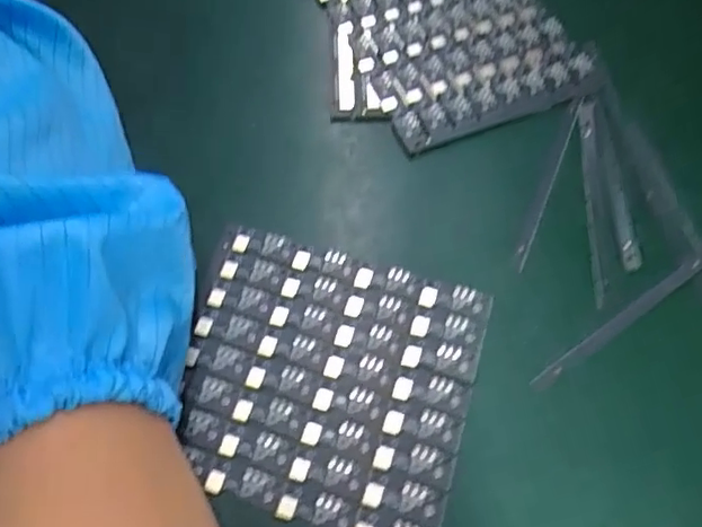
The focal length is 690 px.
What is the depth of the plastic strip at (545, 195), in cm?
28.0
